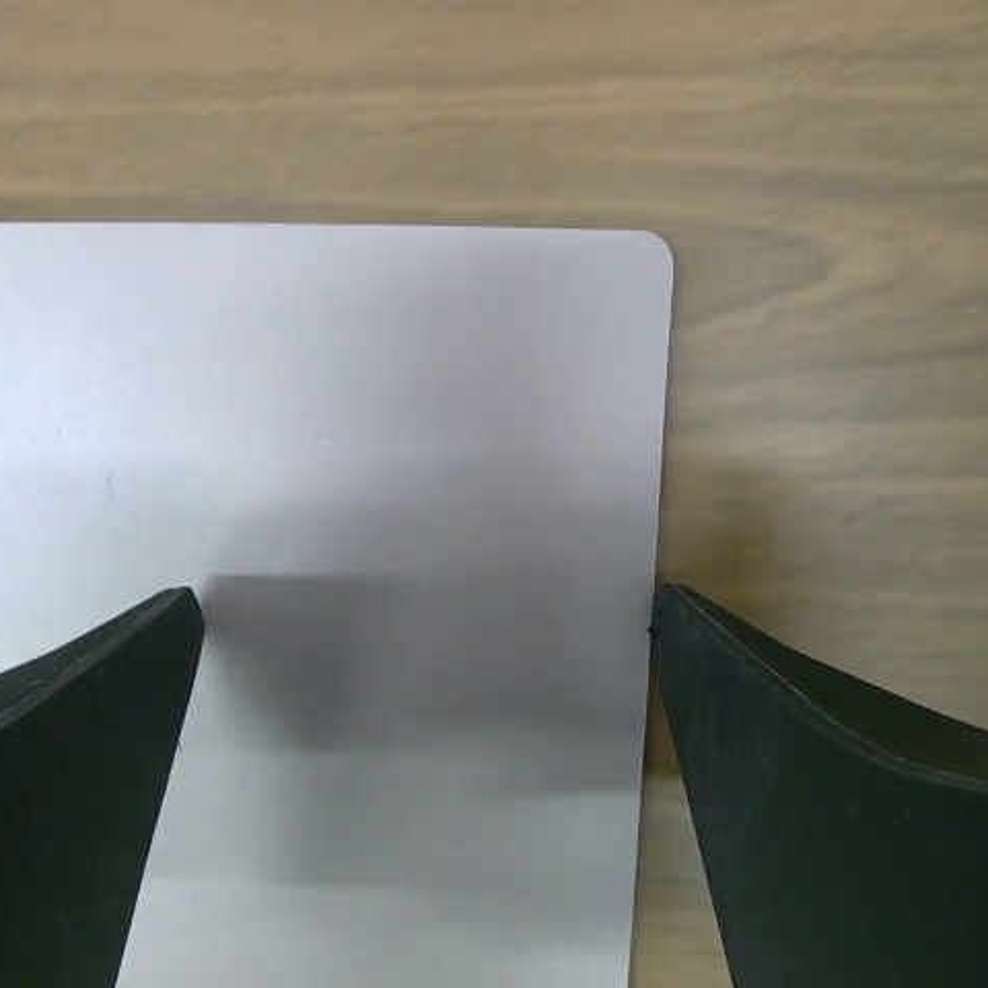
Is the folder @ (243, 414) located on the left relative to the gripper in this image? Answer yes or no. yes
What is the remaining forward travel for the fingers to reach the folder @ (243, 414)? 3.6 centimetres
